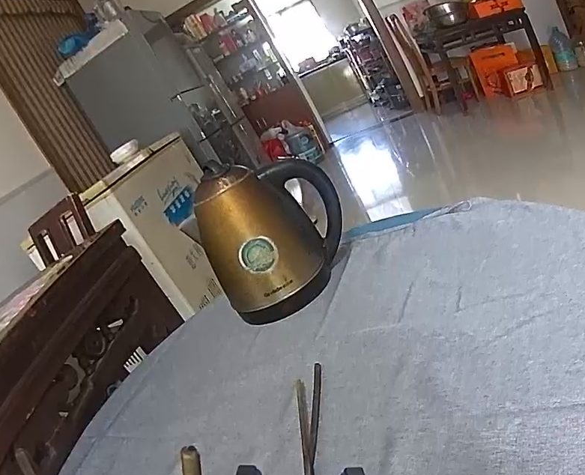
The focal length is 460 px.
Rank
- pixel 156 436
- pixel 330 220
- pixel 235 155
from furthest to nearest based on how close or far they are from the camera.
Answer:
pixel 235 155, pixel 330 220, pixel 156 436

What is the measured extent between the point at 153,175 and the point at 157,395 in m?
1.67

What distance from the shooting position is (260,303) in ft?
2.10

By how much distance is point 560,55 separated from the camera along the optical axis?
3.76 meters

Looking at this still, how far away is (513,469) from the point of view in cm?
27.6

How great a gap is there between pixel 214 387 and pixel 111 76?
9.100ft

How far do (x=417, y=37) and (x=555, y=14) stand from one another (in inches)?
61.98

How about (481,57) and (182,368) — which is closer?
(182,368)

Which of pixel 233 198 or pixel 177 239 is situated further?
pixel 177 239

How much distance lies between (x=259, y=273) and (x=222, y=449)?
25.0cm

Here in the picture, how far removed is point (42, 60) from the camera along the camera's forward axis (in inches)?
106.83

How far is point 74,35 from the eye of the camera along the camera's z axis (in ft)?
8.65

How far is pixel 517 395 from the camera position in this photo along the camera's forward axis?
0.34 meters

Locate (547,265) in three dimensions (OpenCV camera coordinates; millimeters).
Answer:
(290, 17, 470)

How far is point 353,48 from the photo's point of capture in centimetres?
457.4

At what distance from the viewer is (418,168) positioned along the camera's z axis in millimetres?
2899

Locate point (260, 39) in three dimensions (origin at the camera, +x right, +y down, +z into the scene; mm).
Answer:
(-318, -2056, 4400)

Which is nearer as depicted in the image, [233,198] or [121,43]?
[233,198]

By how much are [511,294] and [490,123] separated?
3064 millimetres

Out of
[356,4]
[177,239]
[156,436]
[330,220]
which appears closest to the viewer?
[156,436]

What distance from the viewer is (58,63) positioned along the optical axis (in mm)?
2876

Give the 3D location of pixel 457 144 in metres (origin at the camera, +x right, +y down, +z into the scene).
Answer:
(1.110, -0.683, 3.004)

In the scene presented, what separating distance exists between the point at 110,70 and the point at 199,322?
257.1 centimetres
